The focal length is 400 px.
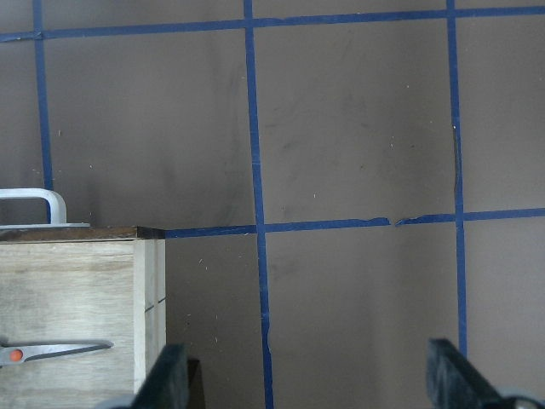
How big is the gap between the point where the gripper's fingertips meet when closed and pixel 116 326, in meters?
0.252

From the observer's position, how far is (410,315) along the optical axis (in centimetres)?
48.2

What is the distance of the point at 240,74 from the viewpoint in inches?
18.14

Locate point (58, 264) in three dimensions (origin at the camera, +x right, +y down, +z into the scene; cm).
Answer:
(-19.5, 5.3, 35.8)

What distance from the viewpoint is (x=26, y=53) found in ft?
1.493

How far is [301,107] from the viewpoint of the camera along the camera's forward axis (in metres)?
0.464

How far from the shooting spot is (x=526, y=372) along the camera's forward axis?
0.489 meters

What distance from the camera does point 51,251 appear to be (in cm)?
35.8

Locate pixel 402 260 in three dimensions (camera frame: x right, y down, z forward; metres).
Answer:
(0.156, 0.066, 0.478)

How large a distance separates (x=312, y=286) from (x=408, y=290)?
0.116 metres

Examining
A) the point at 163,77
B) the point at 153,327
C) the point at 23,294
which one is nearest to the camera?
the point at 153,327

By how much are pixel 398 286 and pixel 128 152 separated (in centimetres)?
36.1

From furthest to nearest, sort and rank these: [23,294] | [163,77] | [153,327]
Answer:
1. [163,77]
2. [23,294]
3. [153,327]

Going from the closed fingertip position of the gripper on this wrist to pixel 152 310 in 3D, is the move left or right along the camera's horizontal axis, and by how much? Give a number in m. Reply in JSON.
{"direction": "left", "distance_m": 0.112}

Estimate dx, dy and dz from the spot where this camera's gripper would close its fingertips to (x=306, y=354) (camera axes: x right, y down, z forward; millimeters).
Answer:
(28, 124, 321)

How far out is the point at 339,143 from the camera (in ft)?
1.535

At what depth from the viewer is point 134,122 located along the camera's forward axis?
0.462 meters

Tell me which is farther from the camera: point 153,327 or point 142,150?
point 142,150

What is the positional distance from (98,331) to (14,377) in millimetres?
86

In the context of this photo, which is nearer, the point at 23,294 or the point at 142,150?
the point at 23,294

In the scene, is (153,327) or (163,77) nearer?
(153,327)

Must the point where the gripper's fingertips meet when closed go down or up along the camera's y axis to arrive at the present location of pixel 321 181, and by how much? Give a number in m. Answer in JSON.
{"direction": "up", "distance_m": 0.086}

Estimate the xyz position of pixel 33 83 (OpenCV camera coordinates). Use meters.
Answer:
(-0.279, -0.143, 0.457)

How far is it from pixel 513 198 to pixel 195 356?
430 mm

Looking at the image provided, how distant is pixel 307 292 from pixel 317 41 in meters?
0.297

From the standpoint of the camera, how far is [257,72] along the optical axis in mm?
461

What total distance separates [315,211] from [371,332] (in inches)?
6.44
